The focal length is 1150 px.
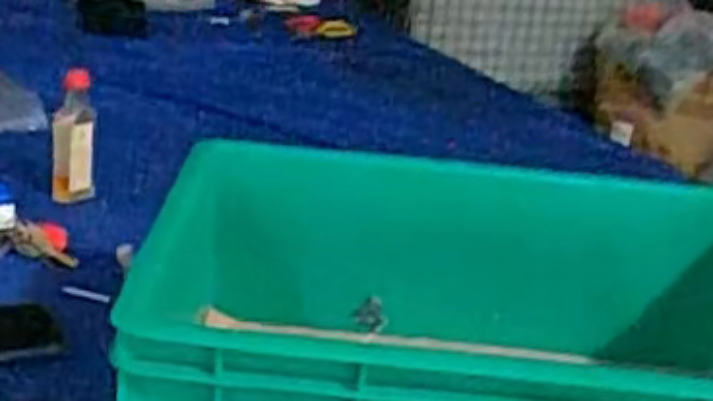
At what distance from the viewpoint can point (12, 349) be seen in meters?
0.749

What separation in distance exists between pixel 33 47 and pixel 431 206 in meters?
0.959

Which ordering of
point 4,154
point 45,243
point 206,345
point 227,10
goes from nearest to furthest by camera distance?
point 206,345 < point 45,243 < point 4,154 < point 227,10

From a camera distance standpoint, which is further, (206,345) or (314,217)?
(314,217)

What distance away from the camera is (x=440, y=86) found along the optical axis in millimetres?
1820

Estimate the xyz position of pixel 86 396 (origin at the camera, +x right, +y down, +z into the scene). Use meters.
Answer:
(-0.165, 0.119, 0.688)

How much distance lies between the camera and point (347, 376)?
532 mm

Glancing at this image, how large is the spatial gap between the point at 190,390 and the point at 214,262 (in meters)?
0.333

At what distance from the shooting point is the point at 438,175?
79.6 centimetres

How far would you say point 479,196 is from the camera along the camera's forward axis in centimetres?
81.1

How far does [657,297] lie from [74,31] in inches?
38.77

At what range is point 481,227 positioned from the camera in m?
0.833

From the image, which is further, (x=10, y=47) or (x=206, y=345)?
(x=10, y=47)

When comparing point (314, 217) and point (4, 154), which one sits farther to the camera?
point (4, 154)

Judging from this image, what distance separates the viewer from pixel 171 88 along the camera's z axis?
68.84 inches

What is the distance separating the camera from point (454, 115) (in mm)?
1887

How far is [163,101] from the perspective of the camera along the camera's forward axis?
1.792 m

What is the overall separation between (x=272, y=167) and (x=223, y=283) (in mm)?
131

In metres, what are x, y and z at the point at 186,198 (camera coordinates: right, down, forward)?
(-0.123, -0.001, 0.827)

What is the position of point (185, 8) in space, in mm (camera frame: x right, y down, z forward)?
(-266, -298, 1773)

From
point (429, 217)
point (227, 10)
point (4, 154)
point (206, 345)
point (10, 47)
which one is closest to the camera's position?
point (206, 345)

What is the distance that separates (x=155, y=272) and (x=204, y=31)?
3.279ft

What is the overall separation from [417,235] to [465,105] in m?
1.053
